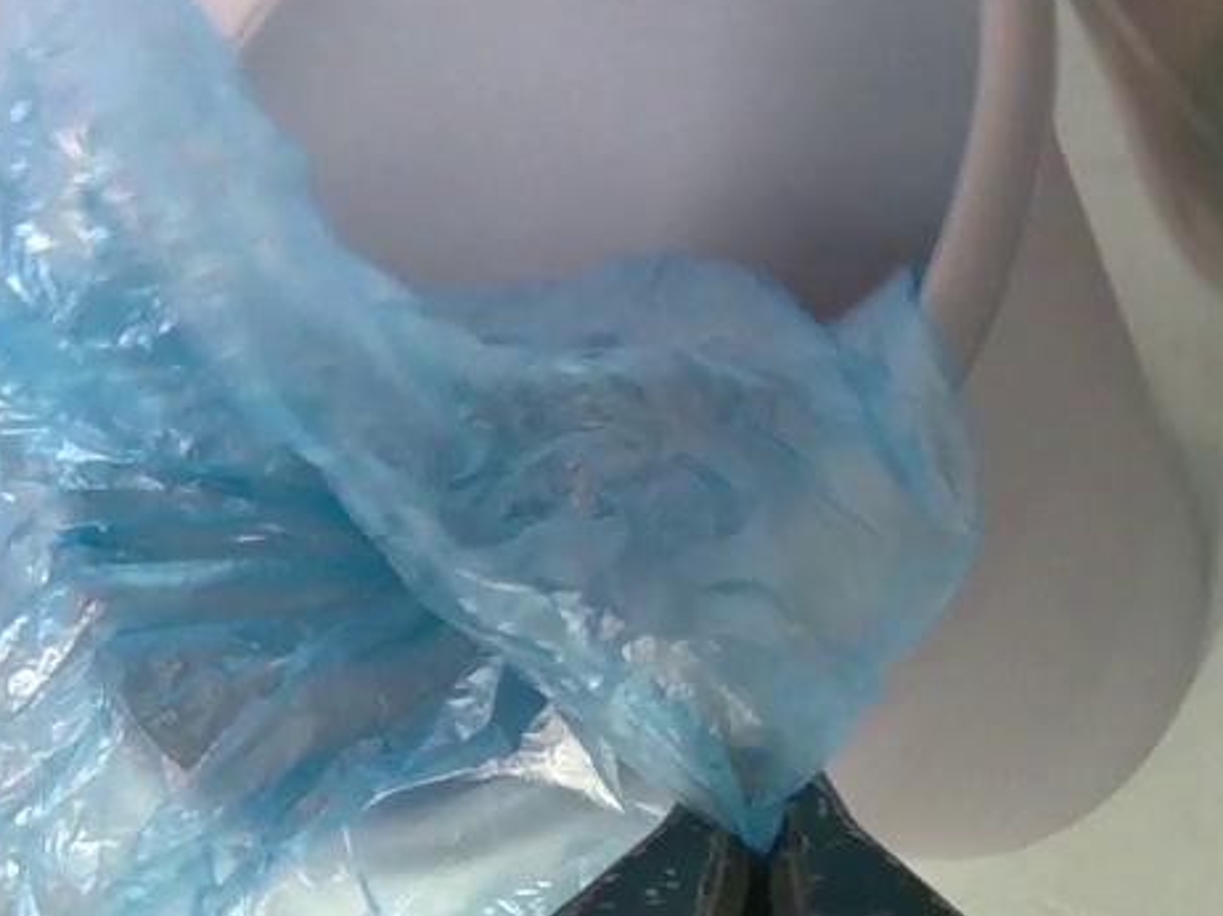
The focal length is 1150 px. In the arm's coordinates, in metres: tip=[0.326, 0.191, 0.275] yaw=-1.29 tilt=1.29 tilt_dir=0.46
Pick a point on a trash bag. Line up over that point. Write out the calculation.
Trash bag: pixel (295, 520)
Spot straight below the gripper: (749, 749)
Gap right in the image: about -0.082 m
Gap up in the image: about 0.048 m
Image right, in the arm's axes = (cos(yaw), sin(yaw)) = (cos(-1.29), sin(-1.29)) = (0.277, -0.961)
Image up, in the arm's axes = (-sin(yaw), cos(yaw)) = (0.961, 0.277)
Move = gap right * image right + gap up * image up = -0.082 * (0.277, -0.961) + 0.048 * (0.961, 0.277) = (0.023, 0.092) m
New position = tip + move = (0.326, 0.191) + (0.023, 0.092) = (0.349, 0.283) m
Length of the move = sqrt(0.023^2 + 0.092^2) = 0.095 m
Lined up to begin with (within 0.02 m)? 0.095 >= 0.02, so no
